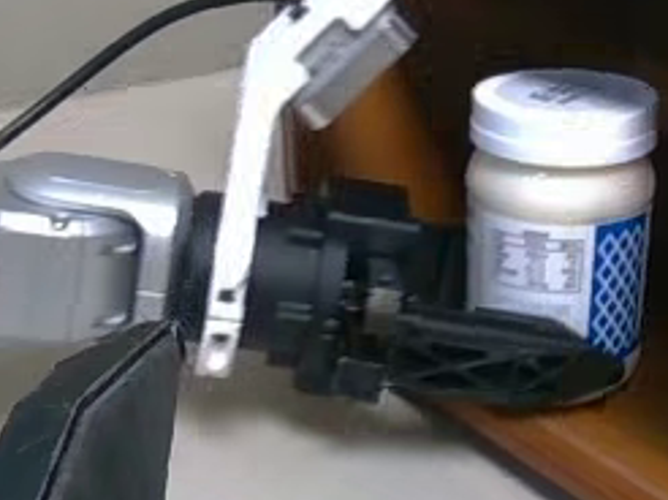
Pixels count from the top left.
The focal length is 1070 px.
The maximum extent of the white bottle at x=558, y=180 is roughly 0.075 m.
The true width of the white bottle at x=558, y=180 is 0.053 m.
